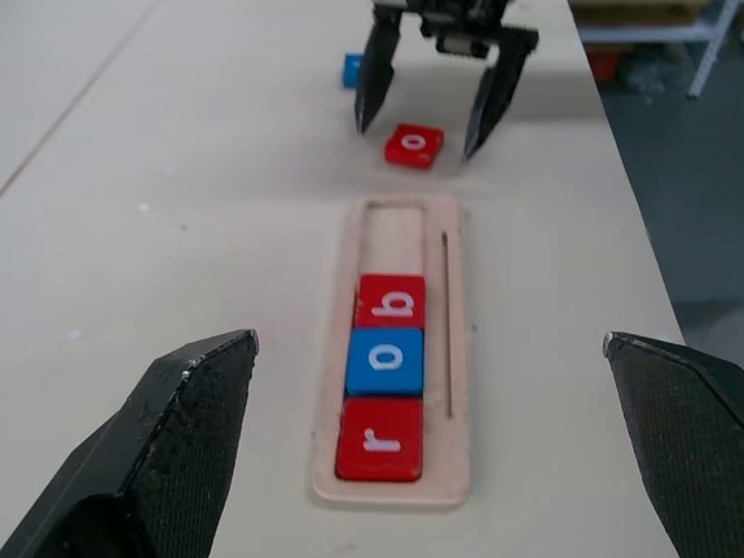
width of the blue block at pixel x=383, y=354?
~3.0 cm
